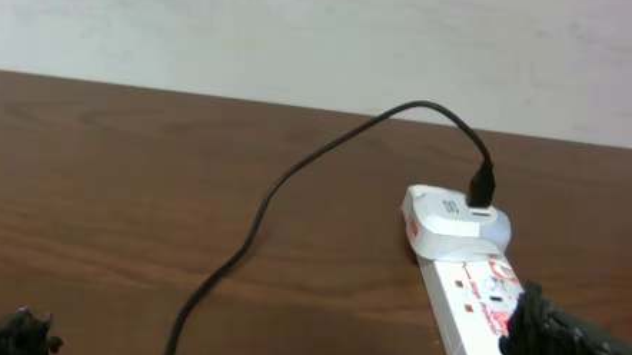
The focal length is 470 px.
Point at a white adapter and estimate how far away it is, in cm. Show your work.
Location: (459, 236)
Edge pixels: (433, 311), (518, 283)
Size in the image = sqrt((518 - 433)**2 + (311 - 283)**2) = 89 px
True size ~ 6.0 cm
Depth = focal length * true size / size in the image = 470 * 6.0 / 89 = 31.7 cm
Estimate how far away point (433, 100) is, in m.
0.60
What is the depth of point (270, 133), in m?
0.53
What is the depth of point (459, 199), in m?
0.34
